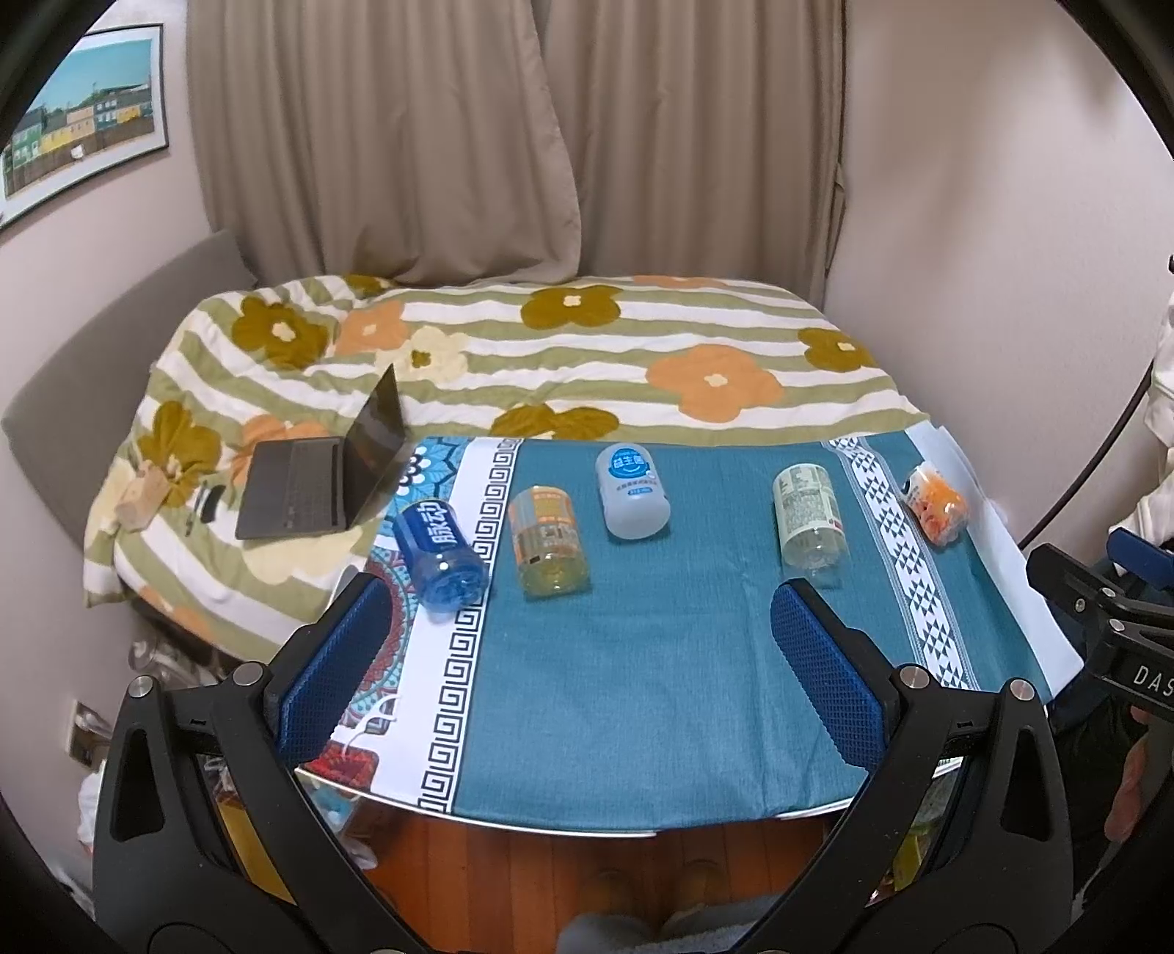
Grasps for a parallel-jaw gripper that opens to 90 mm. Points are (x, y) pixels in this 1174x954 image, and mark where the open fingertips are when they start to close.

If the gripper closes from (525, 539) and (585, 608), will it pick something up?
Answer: No

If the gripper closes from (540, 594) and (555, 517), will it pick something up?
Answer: No

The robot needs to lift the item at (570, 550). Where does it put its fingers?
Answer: [[503, 550], [588, 534]]

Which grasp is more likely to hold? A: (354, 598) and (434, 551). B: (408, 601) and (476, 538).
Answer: B

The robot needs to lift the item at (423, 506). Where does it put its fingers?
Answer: [[397, 573], [478, 539]]

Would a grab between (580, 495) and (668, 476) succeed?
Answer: Yes

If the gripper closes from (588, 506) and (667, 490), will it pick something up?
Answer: Yes

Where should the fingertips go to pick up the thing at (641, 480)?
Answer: [[587, 482], [673, 504]]

